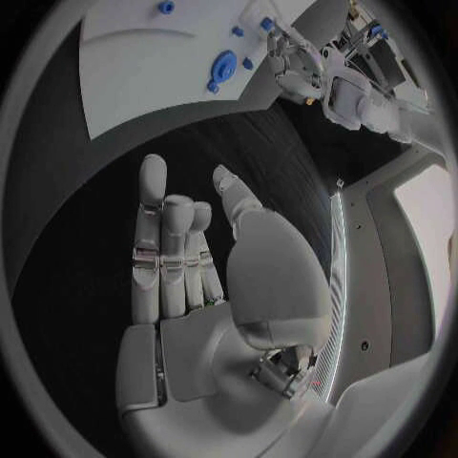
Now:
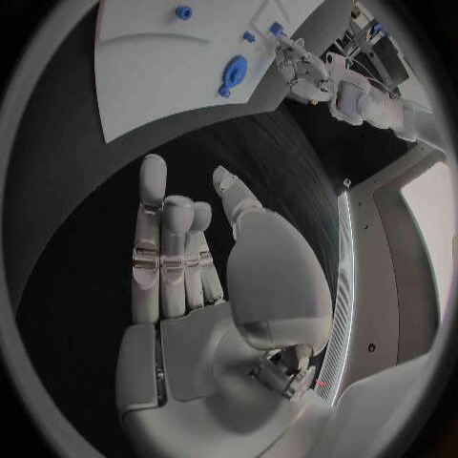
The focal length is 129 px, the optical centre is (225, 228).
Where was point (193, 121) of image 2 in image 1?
[180, 117]
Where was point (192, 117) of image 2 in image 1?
[179, 113]
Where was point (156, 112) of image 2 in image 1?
[140, 107]
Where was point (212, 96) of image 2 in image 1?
[200, 92]
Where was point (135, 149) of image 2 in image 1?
[121, 145]
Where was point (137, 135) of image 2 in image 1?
[123, 131]
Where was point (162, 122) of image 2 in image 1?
[148, 118]
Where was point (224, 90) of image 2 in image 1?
[213, 85]
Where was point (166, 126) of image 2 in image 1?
[152, 122]
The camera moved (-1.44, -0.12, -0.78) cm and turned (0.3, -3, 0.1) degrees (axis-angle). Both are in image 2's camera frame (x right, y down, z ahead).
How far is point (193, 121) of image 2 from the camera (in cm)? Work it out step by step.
Same point in image 1: (180, 117)
Lens distortion: too large to triangulate
Estimated depth ≈ 26.3 cm
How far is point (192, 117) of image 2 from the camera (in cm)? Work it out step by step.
Same point in image 1: (179, 113)
Lens distortion: too large to triangulate
Estimated depth ≈ 25.1 cm
